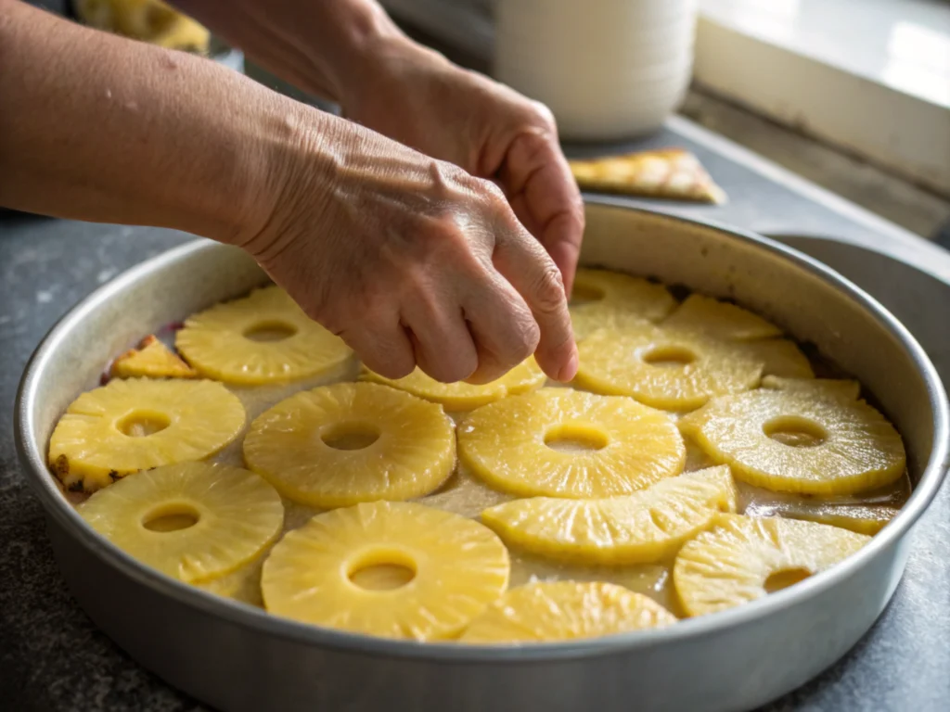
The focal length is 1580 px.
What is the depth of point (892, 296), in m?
0.718
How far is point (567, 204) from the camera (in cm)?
65.9
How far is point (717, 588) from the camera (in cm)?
50.5
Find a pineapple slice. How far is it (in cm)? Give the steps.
Pixel: (617, 521)
Edge pixels: (501, 537), (735, 504)
Span in the image = sqrt((735 - 501)^2 + (537 - 504)^2) = 236 px
Physical span ≈ 8.0 cm
Depth = focal length * physical span / span in the image = 1580 * 8.0 / 236 = 53.6 cm
